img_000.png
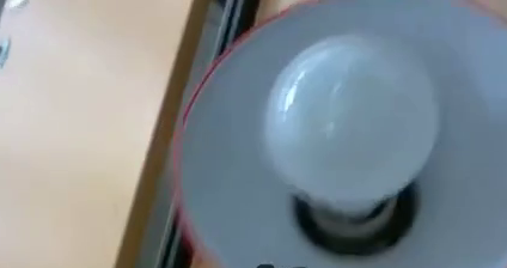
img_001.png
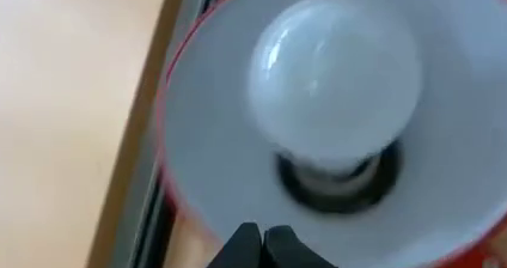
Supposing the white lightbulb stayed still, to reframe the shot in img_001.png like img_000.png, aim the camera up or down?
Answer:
up
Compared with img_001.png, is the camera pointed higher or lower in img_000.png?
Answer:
higher
